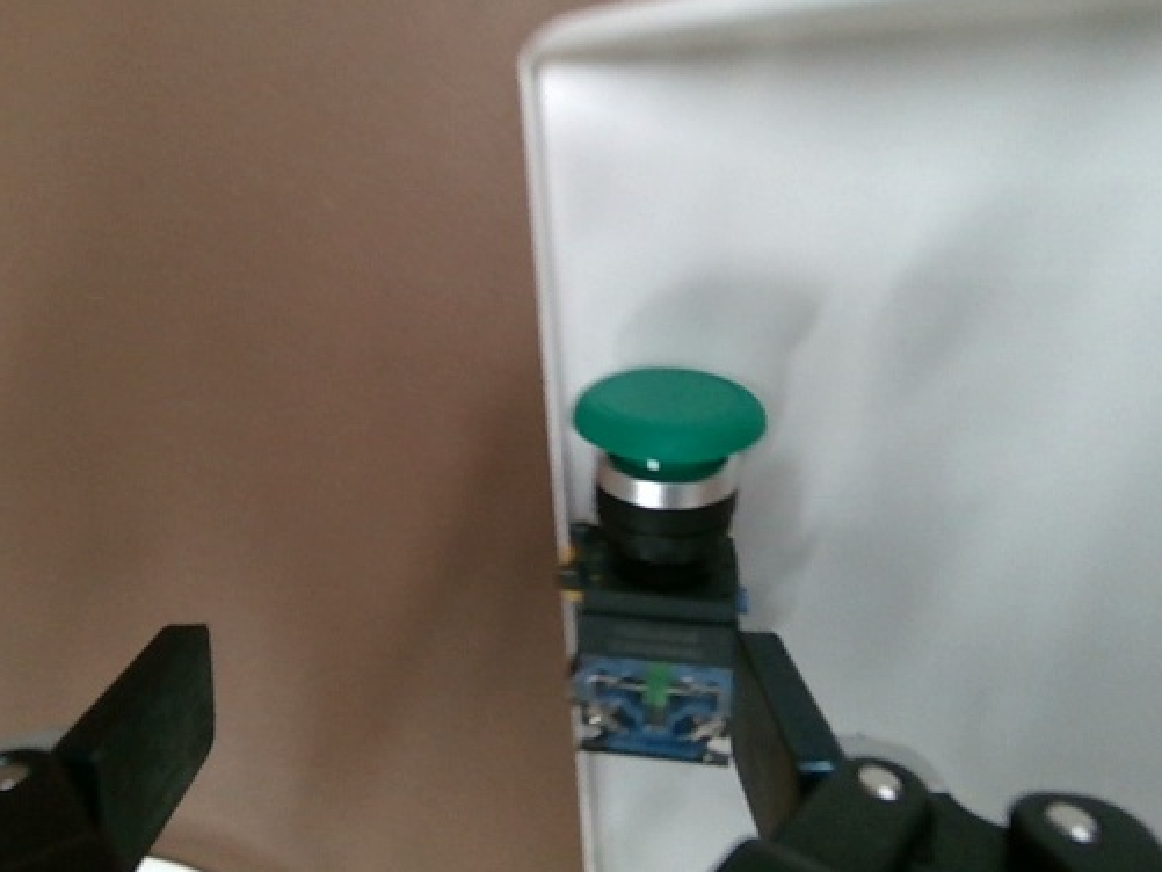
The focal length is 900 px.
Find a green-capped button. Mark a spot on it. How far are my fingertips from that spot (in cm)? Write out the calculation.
Where the fingertips would meet: at (480, 655), depth ≈ 16.4 cm
Green-capped button: at (669, 423), depth ≈ 16.7 cm
Forward = object depth − fingertip depth = 16.7 − 16.4 = 0.3 cm
Right of the fingertips ≈ 3.5 cm
Down from the fingertips ≈ -4.2 cm
Total distance = √(forward² + right² + down²) = √(0.3² + 3.5² + (-4.2)²) = 5.5 cm
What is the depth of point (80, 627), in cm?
33.6
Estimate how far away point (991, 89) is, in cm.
18.4
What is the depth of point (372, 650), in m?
0.32
